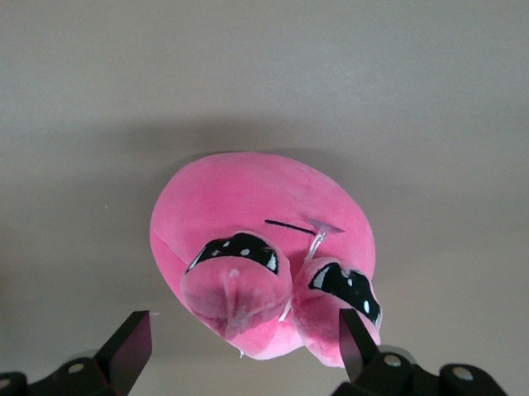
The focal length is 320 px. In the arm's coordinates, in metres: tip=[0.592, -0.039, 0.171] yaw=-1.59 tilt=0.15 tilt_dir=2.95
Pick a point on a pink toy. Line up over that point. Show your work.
Pink toy: at (234, 234)
Spot straight below the gripper: (246, 307)
Gap right in the picture: about -0.010 m
Gap up in the picture: about 0.023 m
Picture right, in the arm's axes = (cos(yaw), sin(yaw)) = (cos(-1.59), sin(-1.59)) = (-0.019, -1.000)
Picture up, in the arm's axes = (-sin(yaw), cos(yaw)) = (1.000, -0.019)
Move = gap right * picture right + gap up * picture up = -0.010 * (-0.019, -1.000) + 0.023 * (1.000, -0.019) = (0.023, 0.010) m
New position = tip + move = (0.592, -0.039) + (0.023, 0.010) = (0.615, -0.029) m
Length of the move = sqrt(0.023^2 + 0.010^2) = 0.025 m
Lined up before the move (within 0.02 m)? 0.025 >= 0.02, so no
